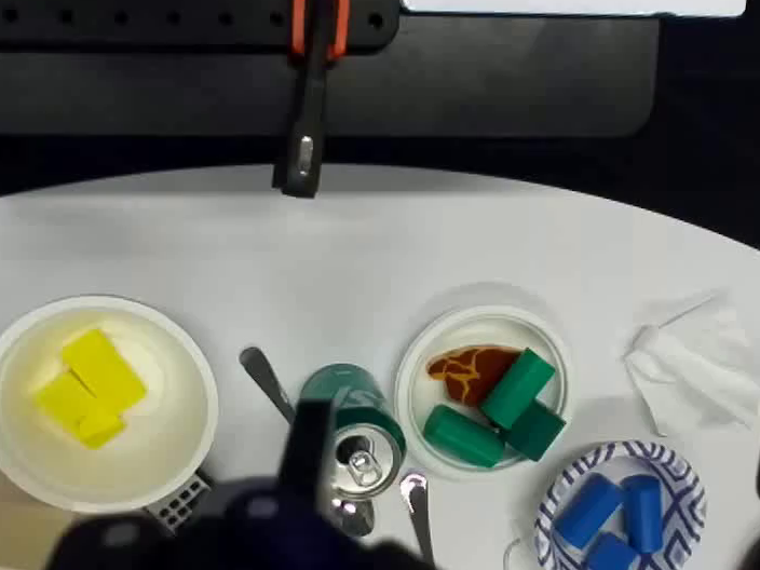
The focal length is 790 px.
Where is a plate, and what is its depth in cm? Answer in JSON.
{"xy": [408, 397], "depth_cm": 63.7}
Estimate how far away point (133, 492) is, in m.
0.571
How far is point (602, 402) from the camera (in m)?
0.682
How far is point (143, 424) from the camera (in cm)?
60.4
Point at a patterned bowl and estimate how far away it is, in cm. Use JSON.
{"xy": [683, 512], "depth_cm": 71.0}
